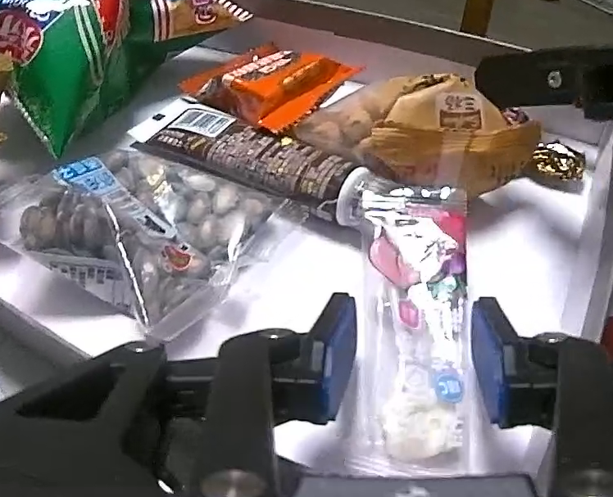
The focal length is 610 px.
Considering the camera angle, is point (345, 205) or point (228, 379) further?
point (345, 205)

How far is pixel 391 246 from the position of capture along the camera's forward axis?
17.1cm

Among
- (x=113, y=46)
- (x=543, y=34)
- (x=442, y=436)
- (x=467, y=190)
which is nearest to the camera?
(x=442, y=436)

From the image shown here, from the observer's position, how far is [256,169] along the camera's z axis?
0.223m

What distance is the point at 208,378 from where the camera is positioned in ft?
0.329

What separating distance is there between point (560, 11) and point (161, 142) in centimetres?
229.7

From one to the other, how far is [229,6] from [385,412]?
0.719ft

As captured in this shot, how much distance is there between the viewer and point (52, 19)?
0.223m

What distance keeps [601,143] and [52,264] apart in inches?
8.67

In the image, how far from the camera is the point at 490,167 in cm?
20.5

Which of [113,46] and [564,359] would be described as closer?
[564,359]

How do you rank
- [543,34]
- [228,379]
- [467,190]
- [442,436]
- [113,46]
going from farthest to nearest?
[543,34], [113,46], [467,190], [442,436], [228,379]

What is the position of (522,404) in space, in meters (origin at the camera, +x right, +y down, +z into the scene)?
(0.035, 0.027, 0.097)

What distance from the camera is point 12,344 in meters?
0.193

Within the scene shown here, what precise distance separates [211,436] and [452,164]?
0.483ft

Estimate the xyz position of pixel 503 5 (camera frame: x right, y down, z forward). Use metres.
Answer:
(0.738, -0.924, 2.103)

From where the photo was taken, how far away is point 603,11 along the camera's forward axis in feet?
6.906

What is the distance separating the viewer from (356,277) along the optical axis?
207 mm

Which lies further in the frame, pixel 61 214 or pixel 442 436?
pixel 61 214

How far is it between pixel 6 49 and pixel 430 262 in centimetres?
19.2

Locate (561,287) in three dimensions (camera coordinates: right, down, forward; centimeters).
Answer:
(8.6, 1.5, 19.5)

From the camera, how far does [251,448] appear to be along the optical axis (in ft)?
0.240

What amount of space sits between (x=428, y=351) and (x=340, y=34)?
6.95 inches
